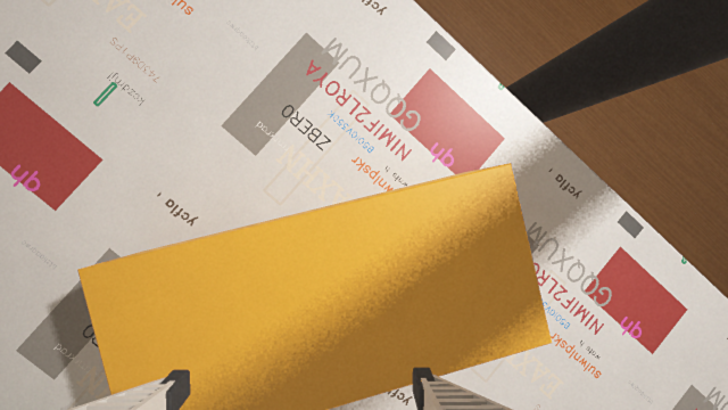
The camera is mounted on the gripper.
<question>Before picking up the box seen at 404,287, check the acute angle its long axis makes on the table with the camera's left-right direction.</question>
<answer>~14 deg</answer>
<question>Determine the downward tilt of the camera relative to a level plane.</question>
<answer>~84 deg</answer>
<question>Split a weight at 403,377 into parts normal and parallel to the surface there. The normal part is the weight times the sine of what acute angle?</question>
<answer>~90 deg</answer>
